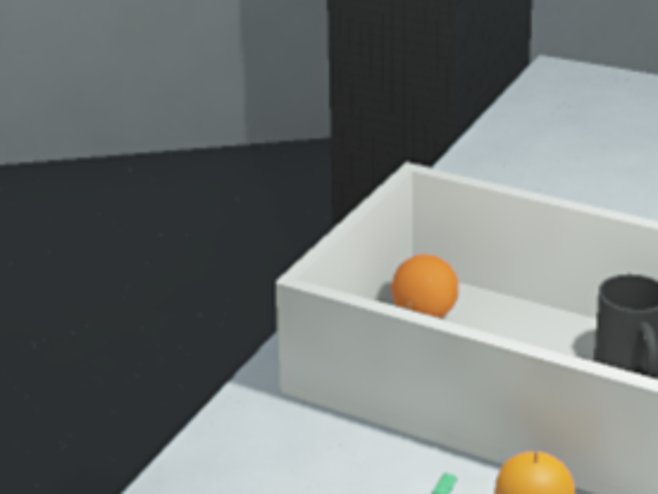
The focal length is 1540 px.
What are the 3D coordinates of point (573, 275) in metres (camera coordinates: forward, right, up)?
(1.524, 0.241, -0.028)

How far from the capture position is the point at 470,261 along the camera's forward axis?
157.9cm

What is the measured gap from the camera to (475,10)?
266.6 centimetres

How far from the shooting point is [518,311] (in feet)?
5.086

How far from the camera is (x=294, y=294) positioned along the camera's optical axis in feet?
4.528

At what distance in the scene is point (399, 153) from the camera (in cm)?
277.3

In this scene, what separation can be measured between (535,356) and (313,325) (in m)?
0.214

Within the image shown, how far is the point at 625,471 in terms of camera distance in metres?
1.286

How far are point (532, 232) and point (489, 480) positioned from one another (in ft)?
0.969

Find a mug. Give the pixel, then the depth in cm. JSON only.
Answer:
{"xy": [632, 330], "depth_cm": 140.3}

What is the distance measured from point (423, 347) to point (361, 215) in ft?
0.649

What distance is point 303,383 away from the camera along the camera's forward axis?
1.425 meters

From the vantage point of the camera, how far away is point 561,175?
180.3cm

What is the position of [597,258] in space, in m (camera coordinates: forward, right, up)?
(1.502, 0.260, -0.011)
